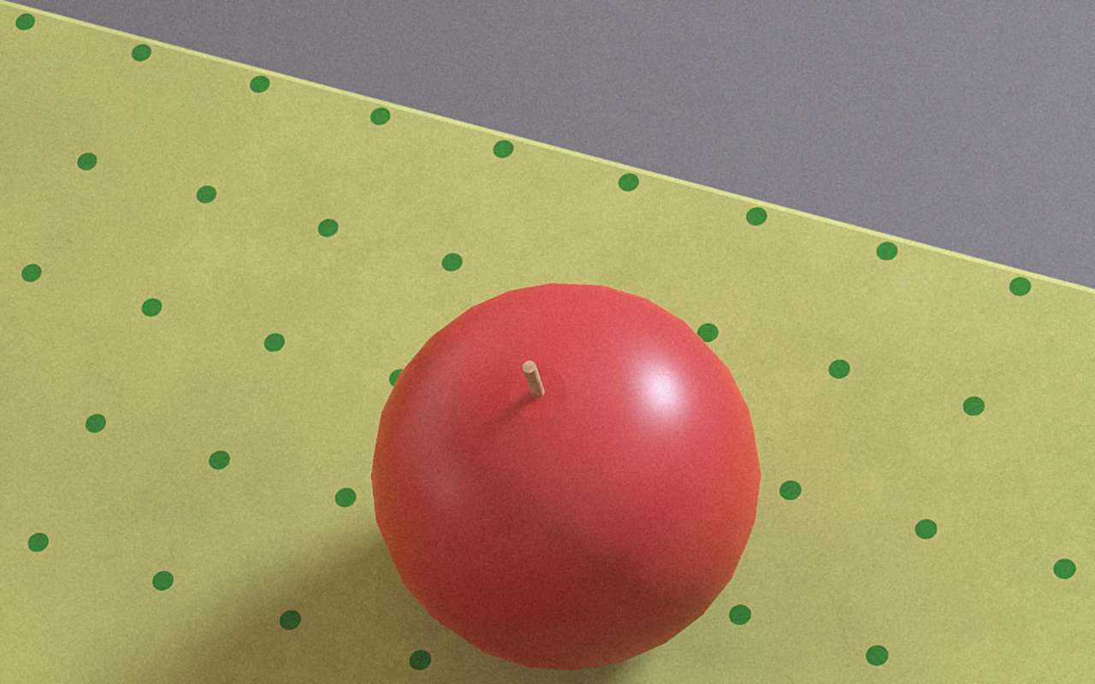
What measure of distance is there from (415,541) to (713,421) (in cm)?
6.1

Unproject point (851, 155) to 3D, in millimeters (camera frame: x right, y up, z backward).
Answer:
(124, 76, -1736)

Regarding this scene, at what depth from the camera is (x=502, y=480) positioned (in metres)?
0.790

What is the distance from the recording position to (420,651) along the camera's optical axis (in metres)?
0.849

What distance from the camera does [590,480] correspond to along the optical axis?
0.788 m

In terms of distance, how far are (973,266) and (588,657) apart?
126 mm

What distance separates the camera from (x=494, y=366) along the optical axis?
0.799 m

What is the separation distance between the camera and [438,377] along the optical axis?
2.640 feet

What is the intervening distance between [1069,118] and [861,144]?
85 millimetres

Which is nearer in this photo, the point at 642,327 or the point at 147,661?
the point at 642,327

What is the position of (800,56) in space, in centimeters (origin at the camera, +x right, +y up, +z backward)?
(10.5, 11.9, -176.3)

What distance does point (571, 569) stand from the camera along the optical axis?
79.0 cm

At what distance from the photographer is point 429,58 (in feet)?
5.876

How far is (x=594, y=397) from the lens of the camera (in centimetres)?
79.3

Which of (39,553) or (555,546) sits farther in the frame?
(39,553)

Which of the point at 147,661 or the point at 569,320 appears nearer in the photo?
the point at 569,320

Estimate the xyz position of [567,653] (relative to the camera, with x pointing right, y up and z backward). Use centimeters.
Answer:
(0.4, -5.9, -80.7)

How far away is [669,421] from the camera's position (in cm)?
79.4

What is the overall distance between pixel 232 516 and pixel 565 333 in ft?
0.342

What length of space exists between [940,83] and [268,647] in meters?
0.932

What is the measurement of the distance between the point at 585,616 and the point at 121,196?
0.173 metres
